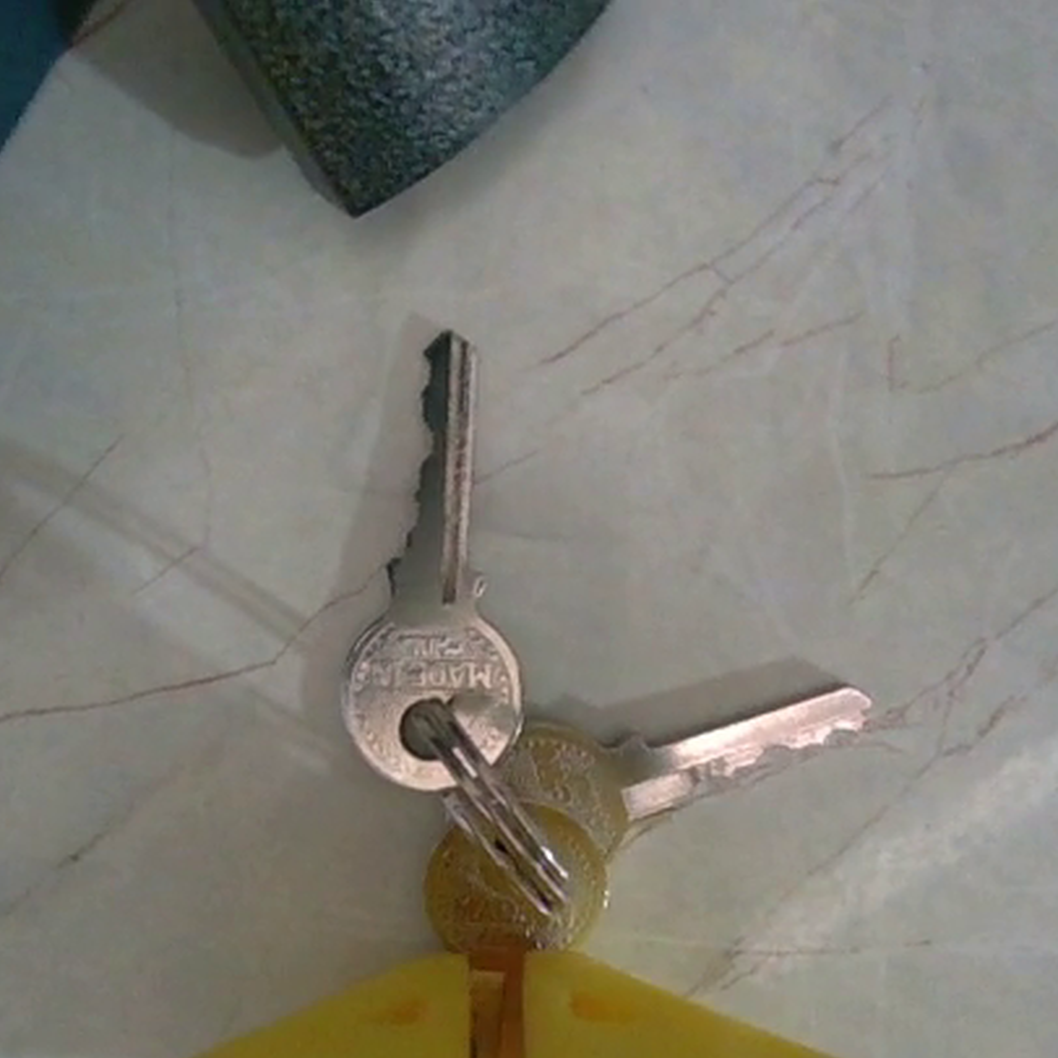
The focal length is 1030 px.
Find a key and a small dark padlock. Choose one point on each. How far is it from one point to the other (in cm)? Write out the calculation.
Key: pixel (428, 647), depth ~ 9.0 cm
Small dark padlock: pixel (376, 87), depth ~ 7.6 cm
Difference in the image plane ~ 4.2 cm
Depth difference = 9.0 - 7.6 = 1.4 cm
Straight-line distance = sqrt(difference in the image plane**2 + depth difference**2) = sqrt(4.2**2 + 1.4**2) = 4.4 cm
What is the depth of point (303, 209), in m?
0.09
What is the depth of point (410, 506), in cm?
9.2
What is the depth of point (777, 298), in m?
0.09
